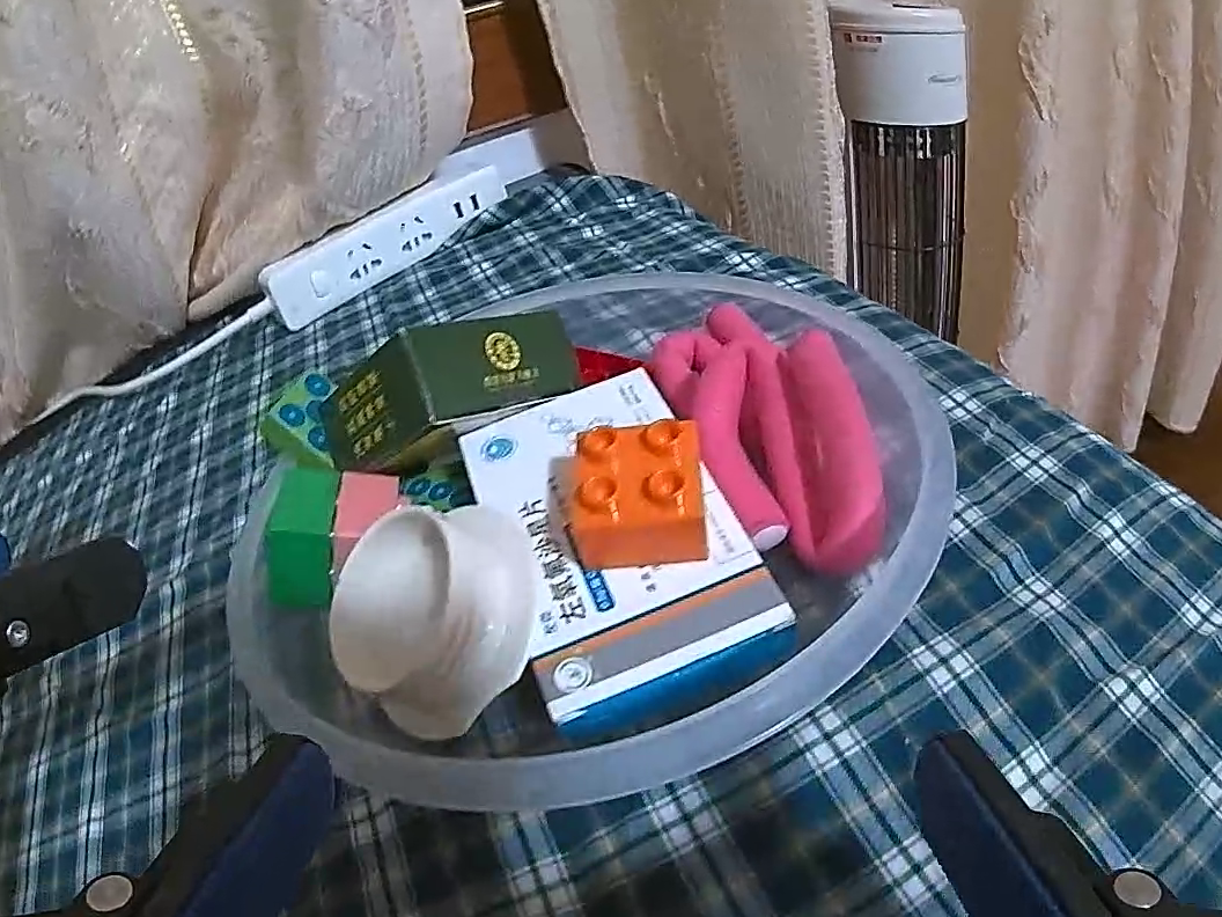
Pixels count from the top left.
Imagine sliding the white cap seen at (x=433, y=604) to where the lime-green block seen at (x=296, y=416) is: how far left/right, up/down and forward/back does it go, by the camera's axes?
69 millimetres to the left; 58 millimetres up; 62 millimetres forward
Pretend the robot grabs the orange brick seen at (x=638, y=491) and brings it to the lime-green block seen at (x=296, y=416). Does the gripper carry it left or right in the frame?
left
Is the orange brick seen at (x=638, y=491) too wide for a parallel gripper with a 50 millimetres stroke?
no
